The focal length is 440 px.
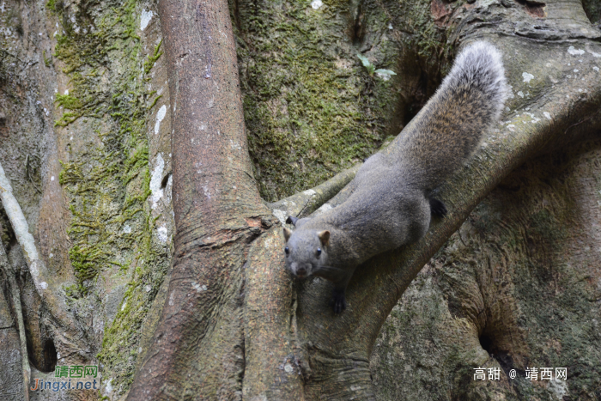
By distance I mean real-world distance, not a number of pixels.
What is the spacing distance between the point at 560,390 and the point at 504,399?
47cm

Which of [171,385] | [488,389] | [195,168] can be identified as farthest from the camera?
[488,389]

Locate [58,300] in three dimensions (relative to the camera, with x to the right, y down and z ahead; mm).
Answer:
(-2101, 873, 3861)

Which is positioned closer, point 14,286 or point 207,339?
point 207,339

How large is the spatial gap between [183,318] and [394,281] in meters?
1.39

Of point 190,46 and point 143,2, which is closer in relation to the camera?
point 190,46

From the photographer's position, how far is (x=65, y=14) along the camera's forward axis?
4727 mm

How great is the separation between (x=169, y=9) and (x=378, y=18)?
96.5 inches

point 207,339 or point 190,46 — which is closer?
point 207,339

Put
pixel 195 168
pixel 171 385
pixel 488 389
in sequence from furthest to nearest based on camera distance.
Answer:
pixel 488 389 > pixel 195 168 > pixel 171 385

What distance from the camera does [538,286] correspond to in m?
4.22

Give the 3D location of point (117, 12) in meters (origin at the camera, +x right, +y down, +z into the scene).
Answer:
(-1.92, -1.97, 4.66)

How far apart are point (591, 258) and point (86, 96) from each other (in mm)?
5089

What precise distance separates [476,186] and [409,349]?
1692 mm

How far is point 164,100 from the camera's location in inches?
154

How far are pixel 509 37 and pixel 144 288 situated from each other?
3802 millimetres

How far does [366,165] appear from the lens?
148 inches

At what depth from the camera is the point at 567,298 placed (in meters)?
4.05

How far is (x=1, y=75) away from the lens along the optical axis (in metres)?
4.79

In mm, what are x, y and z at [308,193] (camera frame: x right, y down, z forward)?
(65, -55, 3553)

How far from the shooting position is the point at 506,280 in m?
4.30

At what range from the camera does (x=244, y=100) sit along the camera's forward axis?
4.45 m

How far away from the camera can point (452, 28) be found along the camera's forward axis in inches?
174
